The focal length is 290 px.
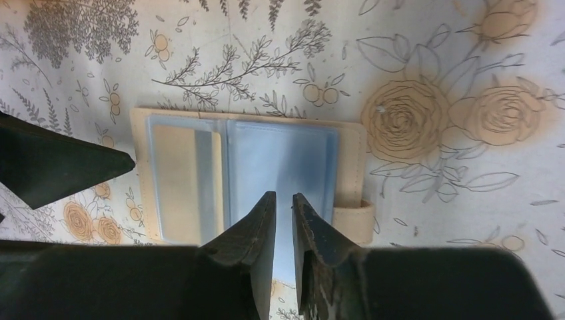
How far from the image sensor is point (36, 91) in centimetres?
24.1

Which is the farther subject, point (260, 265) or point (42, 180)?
point (42, 180)

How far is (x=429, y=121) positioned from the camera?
136 millimetres

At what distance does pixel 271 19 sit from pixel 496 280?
0.15 m

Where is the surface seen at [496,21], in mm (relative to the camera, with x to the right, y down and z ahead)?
(87, -59, 117)

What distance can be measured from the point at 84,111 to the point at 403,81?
0.757ft

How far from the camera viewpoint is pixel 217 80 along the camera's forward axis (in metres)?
0.17

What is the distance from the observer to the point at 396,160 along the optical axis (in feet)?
0.48

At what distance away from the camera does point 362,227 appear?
6.16 inches

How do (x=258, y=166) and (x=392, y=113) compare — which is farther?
(x=258, y=166)

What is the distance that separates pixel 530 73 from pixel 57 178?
0.874 ft

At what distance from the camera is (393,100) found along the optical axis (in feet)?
0.46

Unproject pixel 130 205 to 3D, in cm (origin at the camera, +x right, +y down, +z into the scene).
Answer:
(-12.5, 3.4, 23.2)

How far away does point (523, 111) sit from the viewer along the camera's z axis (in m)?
0.12

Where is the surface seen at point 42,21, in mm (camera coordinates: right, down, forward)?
(-185, -108, 217)

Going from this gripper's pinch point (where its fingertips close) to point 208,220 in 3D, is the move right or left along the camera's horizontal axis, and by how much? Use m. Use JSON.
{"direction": "left", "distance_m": 0.051}

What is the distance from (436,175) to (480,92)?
4.2 cm

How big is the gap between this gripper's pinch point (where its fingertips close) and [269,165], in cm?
2.6

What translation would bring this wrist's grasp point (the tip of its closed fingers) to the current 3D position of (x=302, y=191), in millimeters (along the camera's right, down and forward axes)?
(11, -3, 13)

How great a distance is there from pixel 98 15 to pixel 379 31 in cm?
18.7

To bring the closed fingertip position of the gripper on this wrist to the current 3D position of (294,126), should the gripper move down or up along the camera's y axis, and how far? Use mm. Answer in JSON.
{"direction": "up", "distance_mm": 39}

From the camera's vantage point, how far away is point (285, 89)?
6.24 inches

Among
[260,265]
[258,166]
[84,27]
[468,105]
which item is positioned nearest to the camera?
[260,265]

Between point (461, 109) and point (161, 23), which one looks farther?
point (161, 23)

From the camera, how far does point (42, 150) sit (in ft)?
0.58

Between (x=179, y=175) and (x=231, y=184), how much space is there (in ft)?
0.13

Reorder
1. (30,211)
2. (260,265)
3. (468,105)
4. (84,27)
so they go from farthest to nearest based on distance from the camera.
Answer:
1. (30,211)
2. (84,27)
3. (468,105)
4. (260,265)
